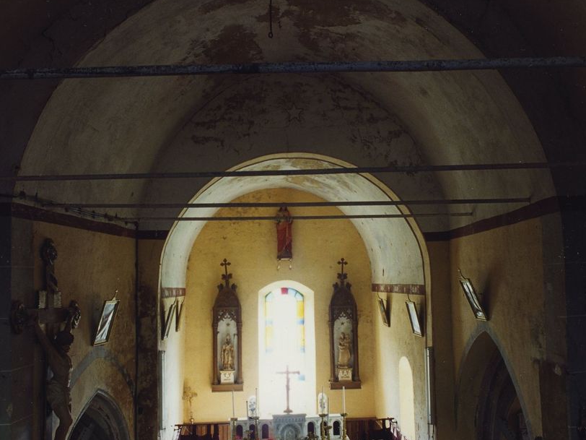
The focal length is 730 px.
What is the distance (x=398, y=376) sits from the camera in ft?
44.5

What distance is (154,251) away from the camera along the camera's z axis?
32.9 ft

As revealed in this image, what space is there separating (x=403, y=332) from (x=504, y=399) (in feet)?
10.4

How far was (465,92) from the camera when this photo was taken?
7636 mm

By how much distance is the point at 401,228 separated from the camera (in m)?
11.7

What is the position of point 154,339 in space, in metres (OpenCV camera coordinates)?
(-1.90, 1.64, 10.14)

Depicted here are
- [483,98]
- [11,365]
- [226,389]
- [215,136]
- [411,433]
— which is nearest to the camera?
[11,365]

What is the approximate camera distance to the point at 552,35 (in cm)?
613

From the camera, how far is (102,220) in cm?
868

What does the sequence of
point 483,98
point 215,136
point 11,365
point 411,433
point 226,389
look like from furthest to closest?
point 226,389, point 411,433, point 215,136, point 483,98, point 11,365

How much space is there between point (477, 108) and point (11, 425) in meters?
5.32

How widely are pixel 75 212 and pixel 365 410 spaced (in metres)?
10.7

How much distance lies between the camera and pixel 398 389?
1366cm

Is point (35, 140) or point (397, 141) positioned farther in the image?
point (397, 141)

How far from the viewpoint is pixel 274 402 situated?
17136 mm

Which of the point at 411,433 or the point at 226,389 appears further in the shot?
the point at 226,389

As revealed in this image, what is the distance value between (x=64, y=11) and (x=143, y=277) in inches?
178

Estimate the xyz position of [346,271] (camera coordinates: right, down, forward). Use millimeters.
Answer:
(1234, 1190, 17023)

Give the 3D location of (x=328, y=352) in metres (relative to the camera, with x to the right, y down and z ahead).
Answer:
(0.81, 3.06, 17.01)

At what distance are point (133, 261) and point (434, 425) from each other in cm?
461

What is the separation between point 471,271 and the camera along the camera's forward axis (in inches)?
357

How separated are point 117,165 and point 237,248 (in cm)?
827
